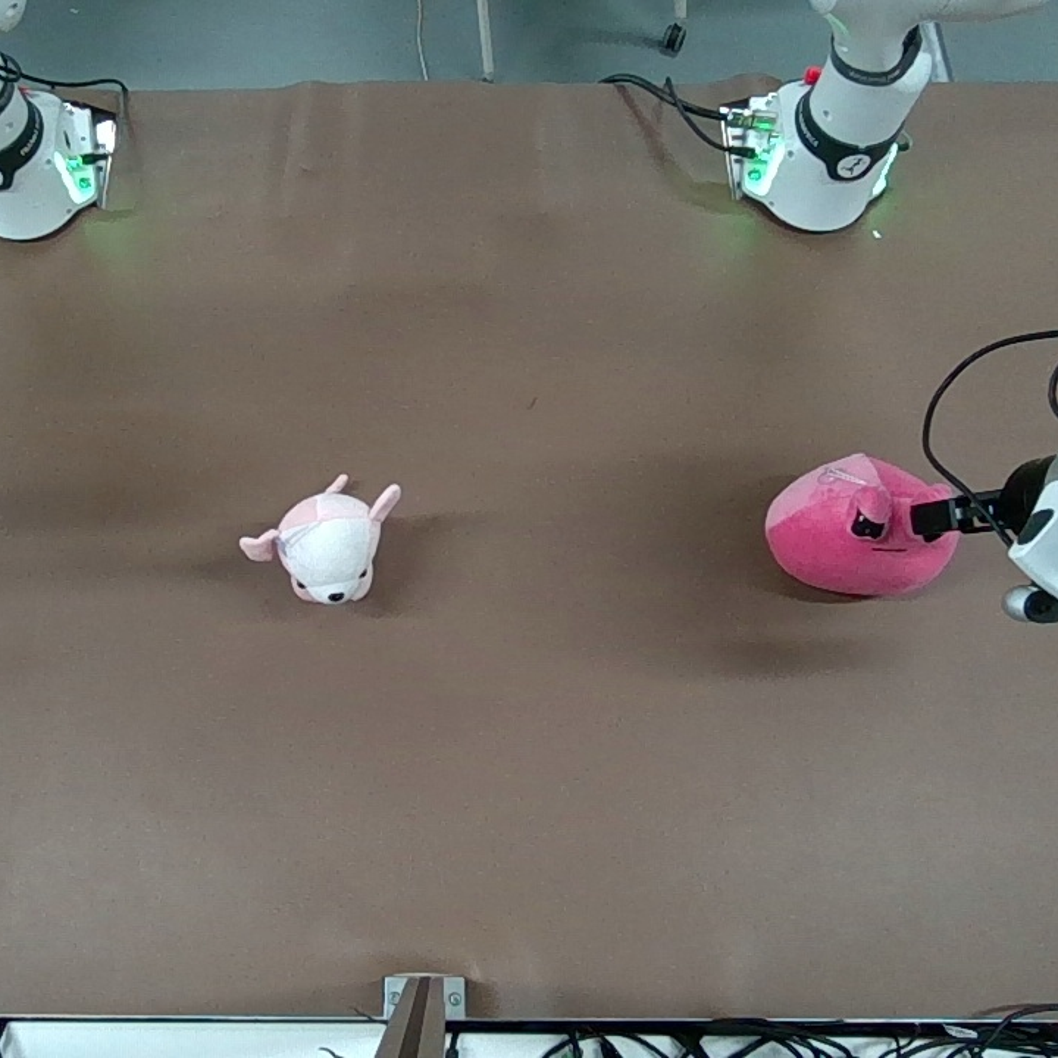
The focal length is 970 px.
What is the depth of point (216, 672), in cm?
108.5
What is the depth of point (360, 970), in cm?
97.0
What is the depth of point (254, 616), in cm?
110.5
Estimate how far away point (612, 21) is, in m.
2.485
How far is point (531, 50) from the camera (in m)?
2.440
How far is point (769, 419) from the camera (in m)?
1.181
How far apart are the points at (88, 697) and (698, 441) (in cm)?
77.1
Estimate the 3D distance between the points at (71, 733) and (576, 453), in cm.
66.2
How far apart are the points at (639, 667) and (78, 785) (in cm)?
62.5
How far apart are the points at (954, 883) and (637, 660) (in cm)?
38.5
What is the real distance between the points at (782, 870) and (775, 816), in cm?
5.4
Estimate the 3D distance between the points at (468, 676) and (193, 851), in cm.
34.5
